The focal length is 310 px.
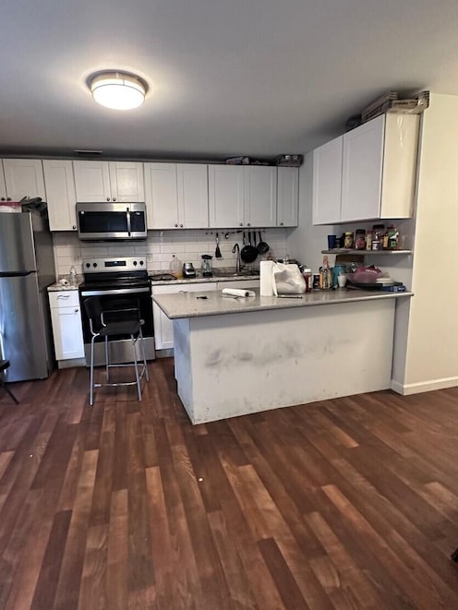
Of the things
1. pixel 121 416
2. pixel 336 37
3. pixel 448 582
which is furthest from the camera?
pixel 121 416

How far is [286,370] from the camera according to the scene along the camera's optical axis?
2.53 meters

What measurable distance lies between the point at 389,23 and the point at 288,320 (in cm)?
181

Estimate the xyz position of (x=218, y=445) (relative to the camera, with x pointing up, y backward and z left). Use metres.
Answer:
(-0.93, -2.08, 0.08)

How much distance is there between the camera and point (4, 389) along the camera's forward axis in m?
2.80

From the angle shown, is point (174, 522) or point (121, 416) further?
point (121, 416)

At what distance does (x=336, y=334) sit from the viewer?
2637mm

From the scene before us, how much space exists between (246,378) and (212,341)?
418 mm

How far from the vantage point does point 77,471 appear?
1814mm

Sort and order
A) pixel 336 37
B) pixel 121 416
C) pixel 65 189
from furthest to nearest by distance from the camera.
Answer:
pixel 65 189
pixel 121 416
pixel 336 37

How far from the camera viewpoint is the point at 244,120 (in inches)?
107

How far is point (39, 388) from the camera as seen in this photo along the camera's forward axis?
2.87 meters

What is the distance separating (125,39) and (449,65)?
200cm

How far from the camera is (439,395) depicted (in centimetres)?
283

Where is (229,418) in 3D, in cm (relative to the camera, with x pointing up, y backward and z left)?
(-87, -239, 1)

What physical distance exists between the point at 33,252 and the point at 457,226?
3.79 m

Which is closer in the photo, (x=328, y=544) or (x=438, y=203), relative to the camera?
(x=328, y=544)

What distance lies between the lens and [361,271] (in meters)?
2.84

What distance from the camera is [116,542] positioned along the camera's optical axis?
1.39 m

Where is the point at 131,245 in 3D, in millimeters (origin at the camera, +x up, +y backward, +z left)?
(762, -3806, 1264)

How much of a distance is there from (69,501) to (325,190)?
10.3 ft

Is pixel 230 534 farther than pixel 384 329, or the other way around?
pixel 384 329

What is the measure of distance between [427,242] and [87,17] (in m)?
2.71
